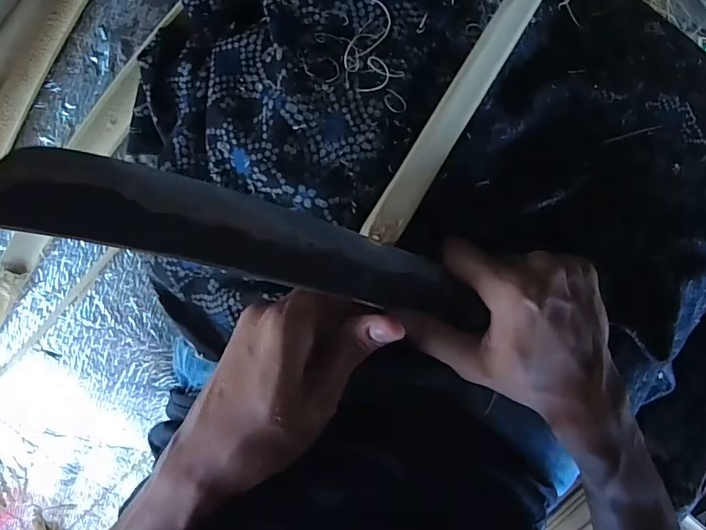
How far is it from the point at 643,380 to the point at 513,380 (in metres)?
0.17

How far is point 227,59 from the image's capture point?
0.28 m

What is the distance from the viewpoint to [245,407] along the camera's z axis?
0.25 m

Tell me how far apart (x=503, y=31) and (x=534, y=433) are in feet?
0.86

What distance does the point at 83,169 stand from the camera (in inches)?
8.41

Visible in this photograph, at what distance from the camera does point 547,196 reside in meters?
0.33

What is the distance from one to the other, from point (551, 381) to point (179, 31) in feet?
1.06

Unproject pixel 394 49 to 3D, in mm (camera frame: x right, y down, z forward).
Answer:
(26, -119, 268)

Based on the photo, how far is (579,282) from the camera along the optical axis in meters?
0.29

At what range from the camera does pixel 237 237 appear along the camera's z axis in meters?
0.25

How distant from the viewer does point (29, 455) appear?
46.9cm

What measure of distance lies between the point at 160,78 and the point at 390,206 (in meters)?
0.17

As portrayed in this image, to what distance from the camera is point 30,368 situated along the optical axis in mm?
410

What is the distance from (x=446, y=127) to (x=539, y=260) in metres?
0.09

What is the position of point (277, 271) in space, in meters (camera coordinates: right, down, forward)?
(-0.038, 0.003, 0.260)

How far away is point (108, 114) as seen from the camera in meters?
0.33

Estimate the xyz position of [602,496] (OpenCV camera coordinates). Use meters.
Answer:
(0.173, 0.142, 0.290)

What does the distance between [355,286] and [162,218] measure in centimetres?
10.6
